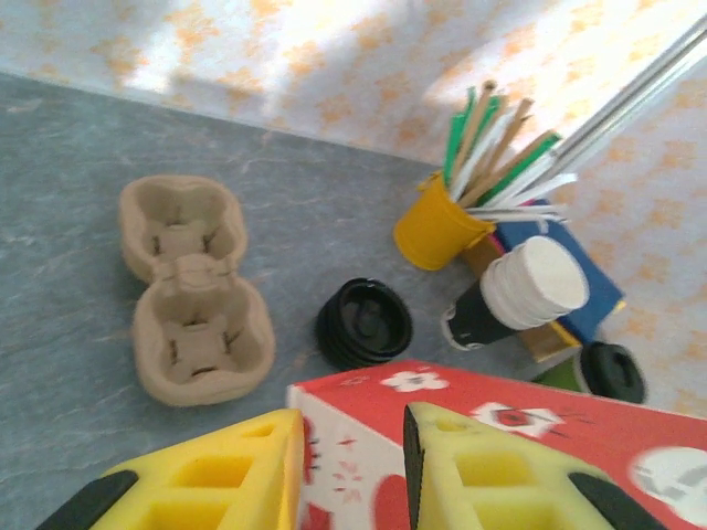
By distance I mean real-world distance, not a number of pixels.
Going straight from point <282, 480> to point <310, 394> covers 199 mm.
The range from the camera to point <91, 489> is 61 mm.
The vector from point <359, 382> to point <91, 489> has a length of 237 mm.
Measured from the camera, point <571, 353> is 624 mm away.
